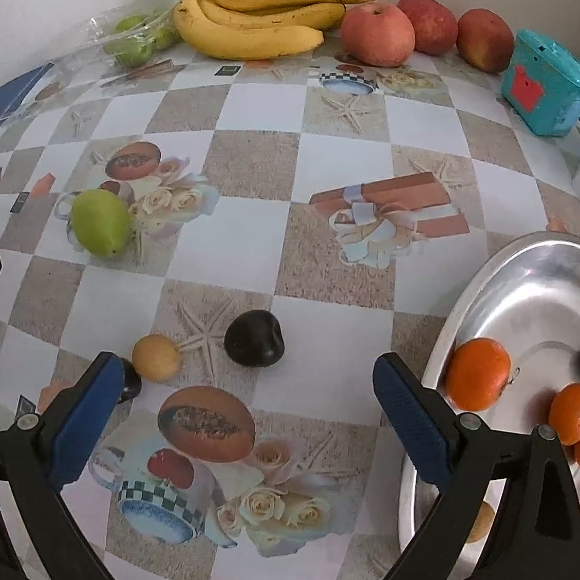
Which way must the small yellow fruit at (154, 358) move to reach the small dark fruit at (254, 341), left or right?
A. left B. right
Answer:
B.
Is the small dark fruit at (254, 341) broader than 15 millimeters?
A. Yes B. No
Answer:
A.
